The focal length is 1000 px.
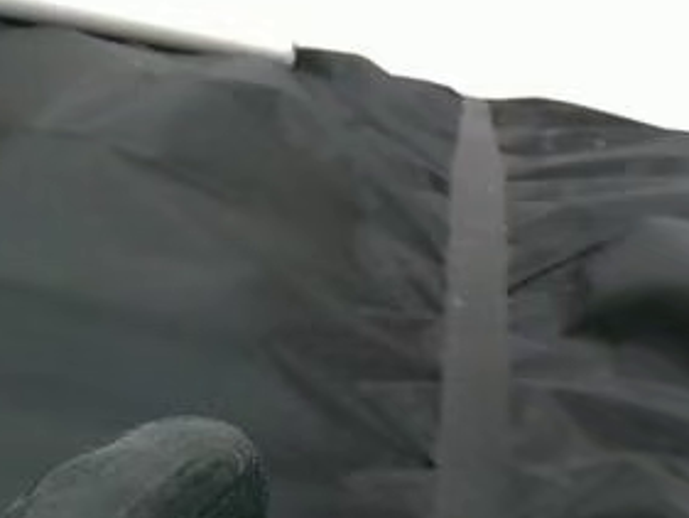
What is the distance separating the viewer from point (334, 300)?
275 millimetres

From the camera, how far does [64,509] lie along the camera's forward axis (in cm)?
7.4

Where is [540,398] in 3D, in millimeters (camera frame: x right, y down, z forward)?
(49, 35, 241)

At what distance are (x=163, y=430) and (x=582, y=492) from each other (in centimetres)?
13.6

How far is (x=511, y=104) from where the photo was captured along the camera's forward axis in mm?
573

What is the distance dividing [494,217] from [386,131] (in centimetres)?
11.9

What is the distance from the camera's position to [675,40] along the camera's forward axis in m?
0.569

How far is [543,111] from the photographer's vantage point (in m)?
0.562

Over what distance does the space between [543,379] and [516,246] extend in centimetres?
10.1

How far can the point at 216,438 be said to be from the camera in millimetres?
92

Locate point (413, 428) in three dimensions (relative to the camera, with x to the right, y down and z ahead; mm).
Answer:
(16, 39, 229)

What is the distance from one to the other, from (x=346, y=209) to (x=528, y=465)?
14.4 cm

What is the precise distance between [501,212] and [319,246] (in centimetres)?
10.4

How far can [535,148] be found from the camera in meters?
0.498

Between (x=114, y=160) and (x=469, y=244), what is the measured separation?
12.0 cm

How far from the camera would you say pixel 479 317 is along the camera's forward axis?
0.286m

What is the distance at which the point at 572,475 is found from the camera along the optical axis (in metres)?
0.210

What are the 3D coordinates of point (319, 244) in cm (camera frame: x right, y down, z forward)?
(-0.7, -0.4, 30.4)
